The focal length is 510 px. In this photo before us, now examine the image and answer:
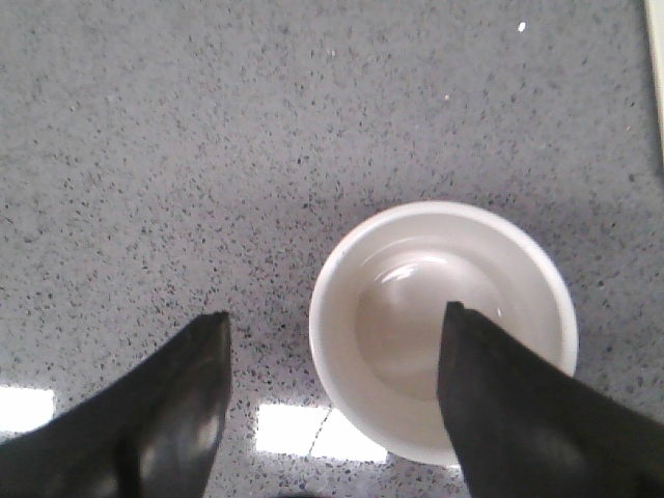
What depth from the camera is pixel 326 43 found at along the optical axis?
31.5 cm

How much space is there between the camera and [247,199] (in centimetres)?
29.7

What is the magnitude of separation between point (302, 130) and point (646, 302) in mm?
204

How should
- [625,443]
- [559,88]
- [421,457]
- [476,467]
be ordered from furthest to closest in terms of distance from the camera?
[559,88], [421,457], [476,467], [625,443]

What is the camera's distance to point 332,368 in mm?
190

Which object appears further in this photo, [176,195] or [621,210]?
[176,195]

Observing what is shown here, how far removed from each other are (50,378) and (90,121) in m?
0.155

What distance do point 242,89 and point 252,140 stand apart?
0.035m

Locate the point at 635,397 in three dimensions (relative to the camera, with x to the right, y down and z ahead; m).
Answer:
(0.146, 0.083, 0.247)

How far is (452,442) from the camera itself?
0.361 feet

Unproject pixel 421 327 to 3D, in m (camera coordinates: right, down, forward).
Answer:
(0.046, 0.053, 0.265)

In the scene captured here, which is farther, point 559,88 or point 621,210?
point 559,88

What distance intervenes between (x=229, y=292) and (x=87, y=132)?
0.460 ft

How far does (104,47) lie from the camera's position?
0.336m

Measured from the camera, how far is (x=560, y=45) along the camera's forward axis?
29.5 centimetres

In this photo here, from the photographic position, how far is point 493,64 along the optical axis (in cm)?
29.7

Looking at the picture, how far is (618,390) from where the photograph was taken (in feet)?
0.817
